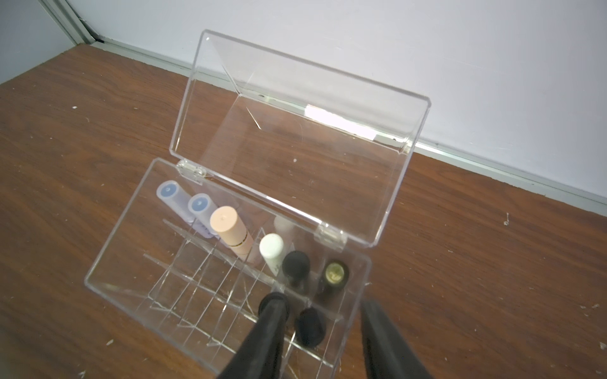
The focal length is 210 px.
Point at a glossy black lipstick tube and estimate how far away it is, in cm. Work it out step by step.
Location: (310, 328)
Edges: (295, 328), (326, 328)
Size in pixels = 326 - 295 = 31 px
Actual size ≈ 2.1 cm
Depth = focal length × actual size / size in pixels = 210 × 2.1 / 31 = 14.2 cm
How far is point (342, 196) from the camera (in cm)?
28.3
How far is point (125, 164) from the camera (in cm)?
29.7
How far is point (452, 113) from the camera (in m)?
0.287
